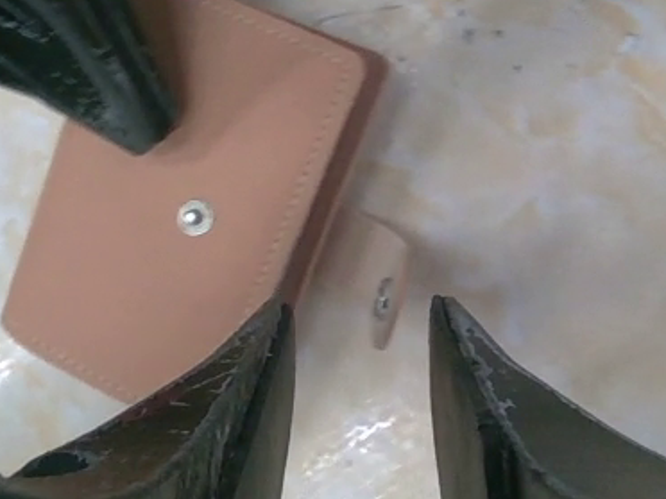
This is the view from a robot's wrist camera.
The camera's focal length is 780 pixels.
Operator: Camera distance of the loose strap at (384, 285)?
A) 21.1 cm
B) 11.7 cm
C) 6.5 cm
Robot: A) 21.1 cm
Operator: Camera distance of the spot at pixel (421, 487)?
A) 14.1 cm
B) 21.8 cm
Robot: B) 21.8 cm
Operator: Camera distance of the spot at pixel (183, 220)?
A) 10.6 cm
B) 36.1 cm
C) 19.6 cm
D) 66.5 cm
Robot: C) 19.6 cm
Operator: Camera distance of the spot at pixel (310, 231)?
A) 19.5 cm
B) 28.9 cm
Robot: A) 19.5 cm
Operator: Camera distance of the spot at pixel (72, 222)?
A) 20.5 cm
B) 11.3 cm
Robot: A) 20.5 cm
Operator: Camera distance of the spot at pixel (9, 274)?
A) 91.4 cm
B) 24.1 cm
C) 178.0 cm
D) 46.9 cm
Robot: B) 24.1 cm
